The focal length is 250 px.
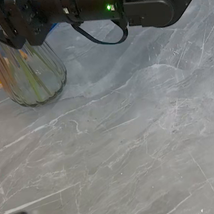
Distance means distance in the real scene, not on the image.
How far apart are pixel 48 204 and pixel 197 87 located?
28.4 cm

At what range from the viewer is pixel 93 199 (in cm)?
38.0

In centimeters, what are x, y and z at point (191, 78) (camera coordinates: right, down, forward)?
(15.0, -4.8, 42.3)

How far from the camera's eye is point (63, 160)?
440 mm

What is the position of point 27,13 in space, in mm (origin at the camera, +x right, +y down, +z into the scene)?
(-92, -108, 322)

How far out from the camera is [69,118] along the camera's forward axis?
48.9 centimetres

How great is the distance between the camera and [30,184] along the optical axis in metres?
0.44

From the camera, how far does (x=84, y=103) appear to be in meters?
0.50

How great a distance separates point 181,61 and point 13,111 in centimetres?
35.2

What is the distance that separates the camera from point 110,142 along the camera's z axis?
0.42 meters

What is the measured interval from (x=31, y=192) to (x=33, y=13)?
0.25m

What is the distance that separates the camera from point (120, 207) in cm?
35.6

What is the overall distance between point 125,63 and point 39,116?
192 mm

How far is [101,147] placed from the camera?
42.3 centimetres

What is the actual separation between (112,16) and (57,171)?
25.0cm

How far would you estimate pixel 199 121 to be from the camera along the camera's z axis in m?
0.37

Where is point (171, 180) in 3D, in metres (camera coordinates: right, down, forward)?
(0.091, 0.094, 0.344)

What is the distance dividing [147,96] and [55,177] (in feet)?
0.63
